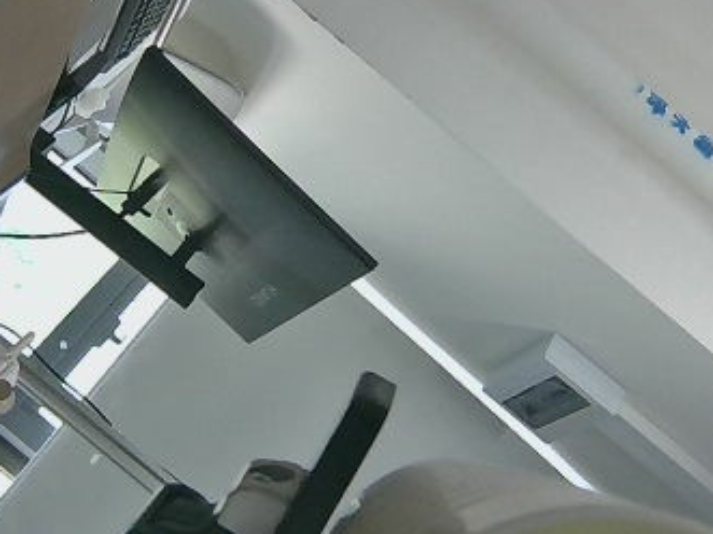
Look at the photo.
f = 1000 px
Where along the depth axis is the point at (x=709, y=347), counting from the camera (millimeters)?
I'd estimate 2477 mm.

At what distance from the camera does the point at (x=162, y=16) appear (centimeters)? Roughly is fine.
150 cm, roughly.

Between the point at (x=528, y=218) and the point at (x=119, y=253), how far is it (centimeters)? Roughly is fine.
145 cm

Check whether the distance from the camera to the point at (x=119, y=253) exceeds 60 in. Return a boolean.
false

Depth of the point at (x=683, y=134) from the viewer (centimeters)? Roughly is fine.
Somewhere near 250 cm.

